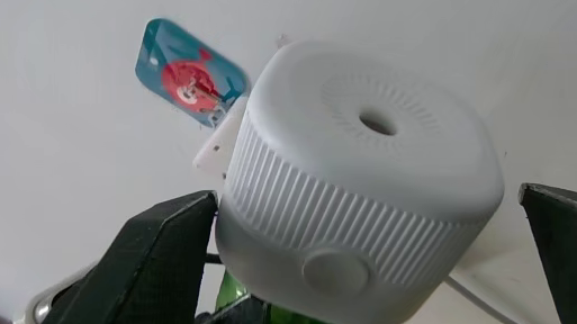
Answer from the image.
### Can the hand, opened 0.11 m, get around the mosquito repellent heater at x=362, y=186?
yes

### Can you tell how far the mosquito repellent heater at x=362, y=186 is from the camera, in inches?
3.1

